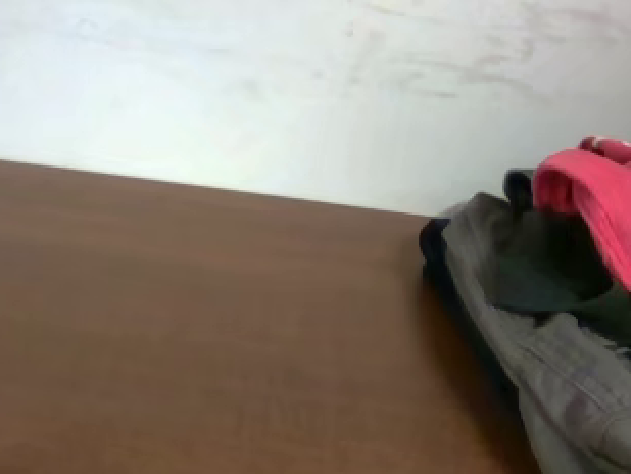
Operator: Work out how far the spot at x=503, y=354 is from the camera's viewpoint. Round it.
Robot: About 36 centimeters.
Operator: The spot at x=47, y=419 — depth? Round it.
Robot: About 34 centimeters.
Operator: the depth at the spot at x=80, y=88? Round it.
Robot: About 60 centimeters.
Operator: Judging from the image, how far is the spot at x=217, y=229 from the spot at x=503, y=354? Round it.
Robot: About 28 centimeters.
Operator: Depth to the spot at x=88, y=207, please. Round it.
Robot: About 57 centimeters.
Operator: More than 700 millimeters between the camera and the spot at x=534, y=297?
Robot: No.
